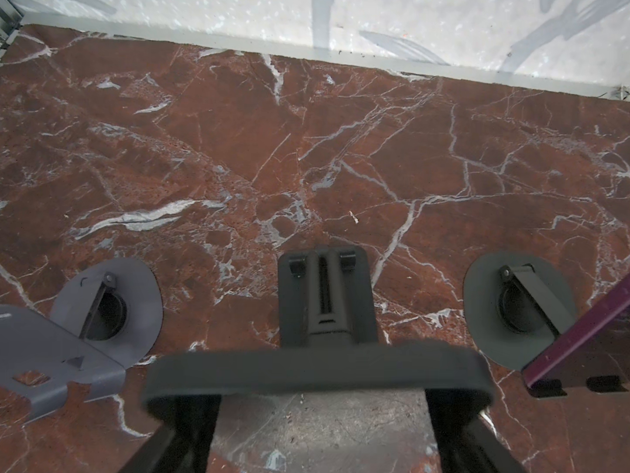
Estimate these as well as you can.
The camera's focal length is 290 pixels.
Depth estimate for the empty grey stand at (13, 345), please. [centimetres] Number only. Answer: 16
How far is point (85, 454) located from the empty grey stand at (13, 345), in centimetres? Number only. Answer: 10
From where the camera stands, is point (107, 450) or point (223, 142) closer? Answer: point (107, 450)
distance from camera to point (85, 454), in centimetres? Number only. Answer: 20
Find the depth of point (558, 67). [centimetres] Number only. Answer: 30
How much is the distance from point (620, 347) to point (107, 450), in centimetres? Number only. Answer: 30
